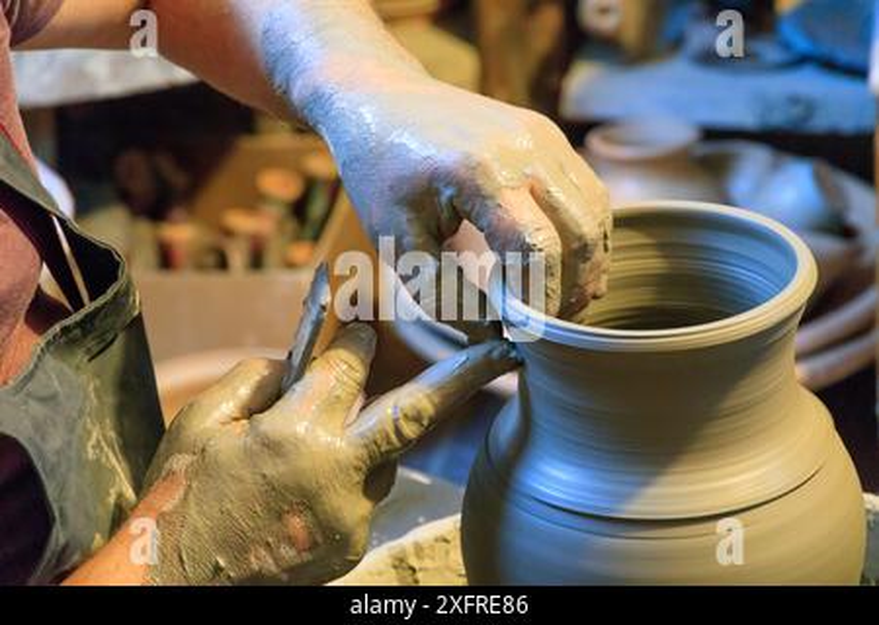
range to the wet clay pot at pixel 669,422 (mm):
851
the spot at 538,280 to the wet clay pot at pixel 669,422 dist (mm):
81
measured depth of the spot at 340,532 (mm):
868
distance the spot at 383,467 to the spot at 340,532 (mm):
35
